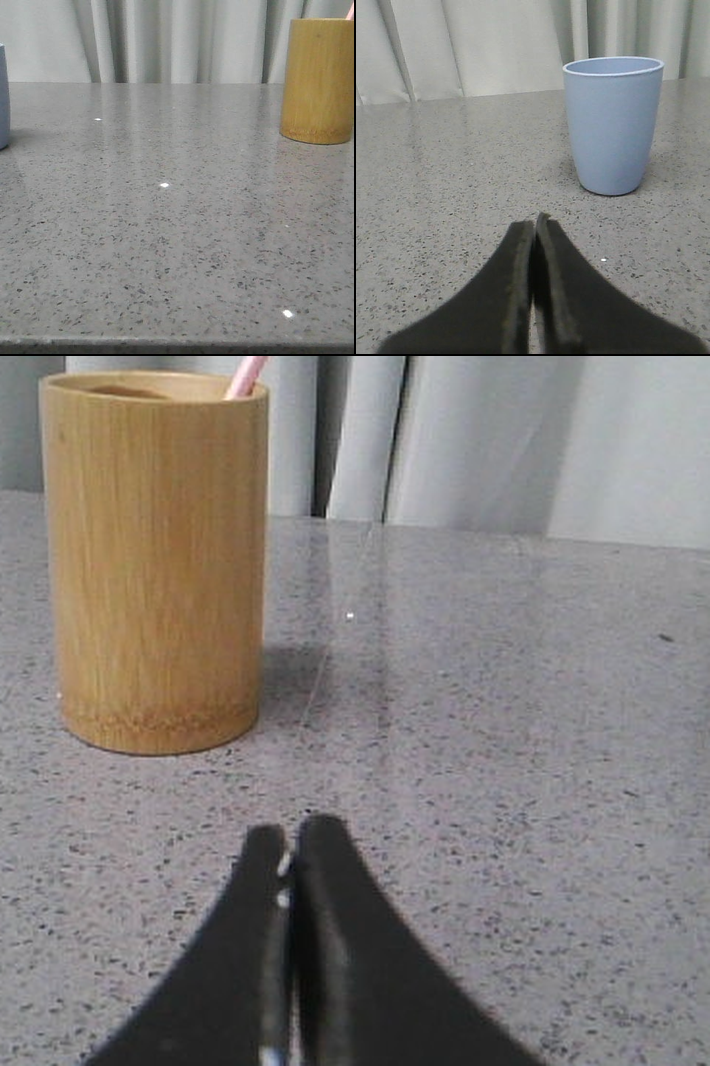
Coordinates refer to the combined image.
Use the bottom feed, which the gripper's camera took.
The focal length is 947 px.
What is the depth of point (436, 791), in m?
0.334
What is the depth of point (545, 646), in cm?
47.1
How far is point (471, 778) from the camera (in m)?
0.345
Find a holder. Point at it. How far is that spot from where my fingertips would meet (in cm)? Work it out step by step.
Where the fingertips would meet: at (313, 893), depth ≈ 11.7 cm
Holder: at (155, 559), depth ≈ 31.7 cm
Forward = object depth - fingertip depth = 31.7 - 11.7 = 20.0 cm
Right of the fingertips ≈ -4.8 cm
Down from the fingertips ≈ -5.6 cm
Straight-line distance = √(forward² + right² + down²) = √(20.0² + (-4.8)² + (-5.6)²) = 21.3 cm
